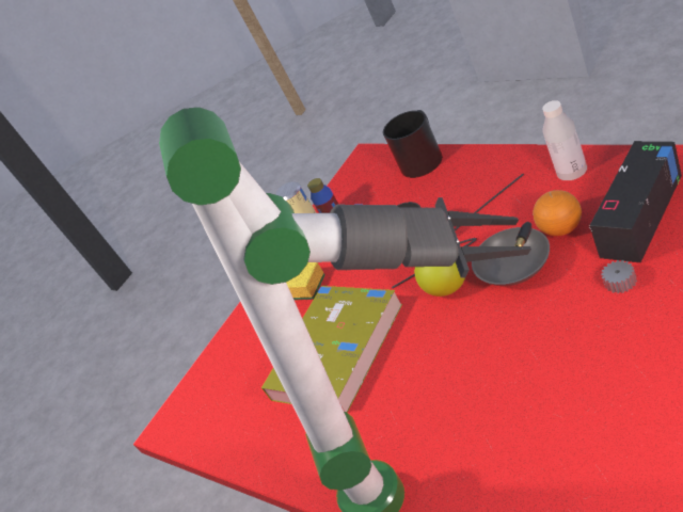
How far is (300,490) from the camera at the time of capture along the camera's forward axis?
1185mm

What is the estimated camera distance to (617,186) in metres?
1.257

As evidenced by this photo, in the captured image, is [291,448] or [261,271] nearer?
[261,271]

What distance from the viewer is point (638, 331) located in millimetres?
1137

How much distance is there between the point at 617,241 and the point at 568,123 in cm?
25.1

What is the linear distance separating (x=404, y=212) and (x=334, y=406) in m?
0.254

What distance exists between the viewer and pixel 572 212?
1291 mm

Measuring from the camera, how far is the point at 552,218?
129.3 cm

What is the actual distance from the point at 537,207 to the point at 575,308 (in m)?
0.190

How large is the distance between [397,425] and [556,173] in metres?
0.551

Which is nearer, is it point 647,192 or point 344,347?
point 647,192

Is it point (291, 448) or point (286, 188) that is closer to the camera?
point (291, 448)

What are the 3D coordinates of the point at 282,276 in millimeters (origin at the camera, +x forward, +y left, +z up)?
(839, 61, -21)

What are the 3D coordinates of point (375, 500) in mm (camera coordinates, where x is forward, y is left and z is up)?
(1076, -44, -323)

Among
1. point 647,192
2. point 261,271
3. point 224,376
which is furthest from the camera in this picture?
point 224,376

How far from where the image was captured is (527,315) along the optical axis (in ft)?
4.079

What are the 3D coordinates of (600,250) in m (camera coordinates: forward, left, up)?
(1.249, -0.396, 0.009)

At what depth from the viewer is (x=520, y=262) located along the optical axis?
1.325 metres

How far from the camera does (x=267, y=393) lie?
4.368ft

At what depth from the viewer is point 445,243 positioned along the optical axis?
882 mm

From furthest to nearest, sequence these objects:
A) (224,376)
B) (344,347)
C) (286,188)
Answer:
1. (286,188)
2. (224,376)
3. (344,347)

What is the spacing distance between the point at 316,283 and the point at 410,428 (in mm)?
397

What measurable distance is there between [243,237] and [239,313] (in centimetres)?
75.9
